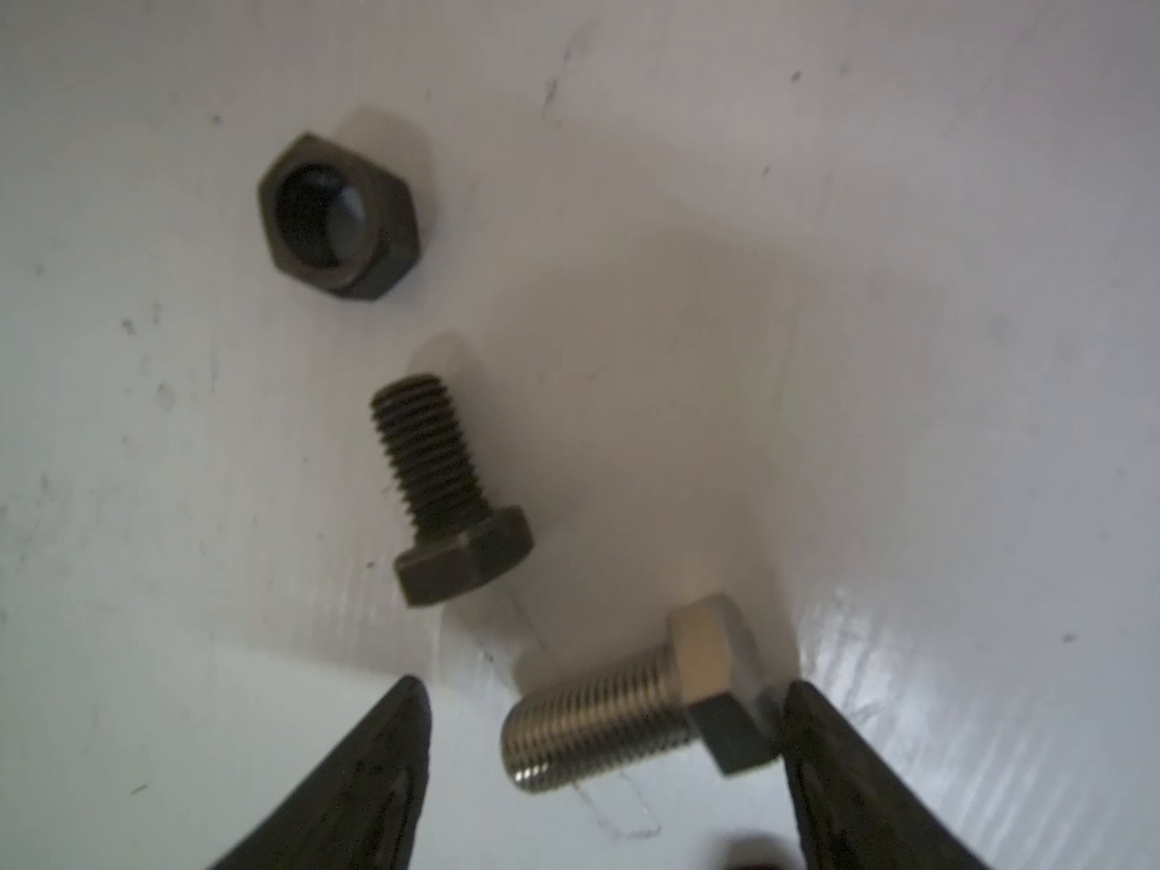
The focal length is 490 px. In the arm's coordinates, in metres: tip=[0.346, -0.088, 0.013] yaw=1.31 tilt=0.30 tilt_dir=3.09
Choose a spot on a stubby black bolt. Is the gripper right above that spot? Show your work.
Stubby black bolt: at (446, 490)
Going straight down, the gripper lands at: (604, 715)
Gap right in the image: about -0.025 m
Gap up in the image: about 0.044 m
Image right, in the arm's axes = (cos(yaw), sin(yaw)) = (cos(1.31), sin(1.31)) = (0.258, 0.966)
Image up, in the arm's axes = (-sin(yaw), cos(yaw)) = (-0.966, 0.258)
Move = gap right * image right + gap up * image up = -0.025 * (0.258, 0.966) + 0.044 * (-0.966, 0.258) = (-0.049, -0.013) m
Target = tip + move = (0.346, -0.088) + (-0.049, -0.013) = (0.297, -0.101) m
Length of the move = sqrt((-0.049)^2 + (-0.013)^2) = 0.051 m
Lined up (within 0.02 m)? 0.051 >= 0.02, so no
